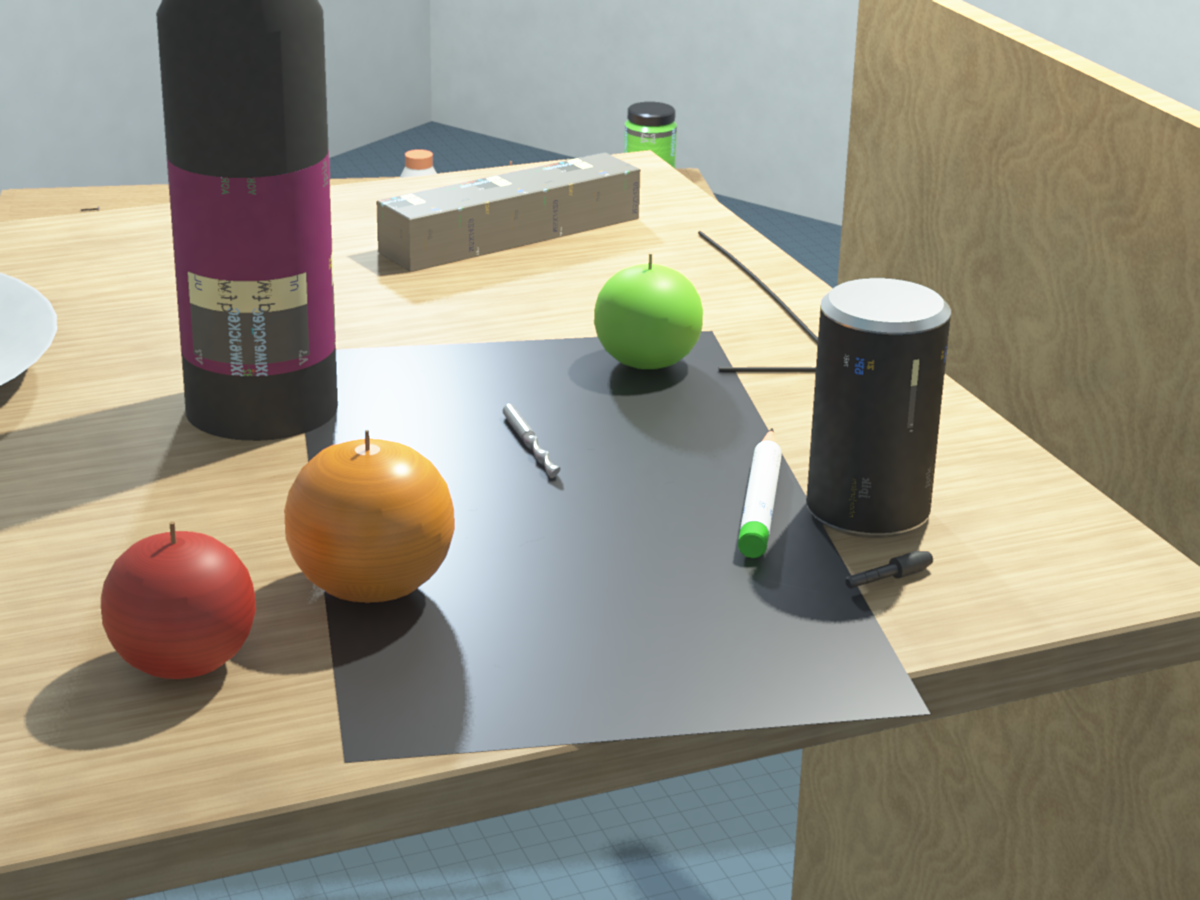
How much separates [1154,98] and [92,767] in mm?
828

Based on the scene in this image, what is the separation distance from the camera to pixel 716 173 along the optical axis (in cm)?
425.1

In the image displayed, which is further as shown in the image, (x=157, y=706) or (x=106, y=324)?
(x=106, y=324)

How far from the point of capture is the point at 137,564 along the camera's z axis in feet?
3.088

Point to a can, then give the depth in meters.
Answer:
(877, 406), 1.064 meters

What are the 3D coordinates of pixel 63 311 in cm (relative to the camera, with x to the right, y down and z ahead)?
(-34.3, -8.8, 135.1)

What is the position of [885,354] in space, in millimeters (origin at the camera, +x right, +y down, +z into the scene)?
(142, -47, 1051)

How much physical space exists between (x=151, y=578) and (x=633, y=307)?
41.0cm

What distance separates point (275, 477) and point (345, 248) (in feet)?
1.141

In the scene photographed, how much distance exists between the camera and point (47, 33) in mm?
3724

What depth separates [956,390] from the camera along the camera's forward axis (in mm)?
1271

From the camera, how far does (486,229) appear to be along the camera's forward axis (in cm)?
144.8

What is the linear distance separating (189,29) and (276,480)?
0.796ft

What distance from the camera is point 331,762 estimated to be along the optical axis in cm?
91.1

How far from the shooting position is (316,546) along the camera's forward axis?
995mm

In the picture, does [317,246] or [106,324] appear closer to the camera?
[317,246]

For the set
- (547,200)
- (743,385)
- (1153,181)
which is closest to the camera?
(743,385)

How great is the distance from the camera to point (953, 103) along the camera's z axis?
158.6 centimetres
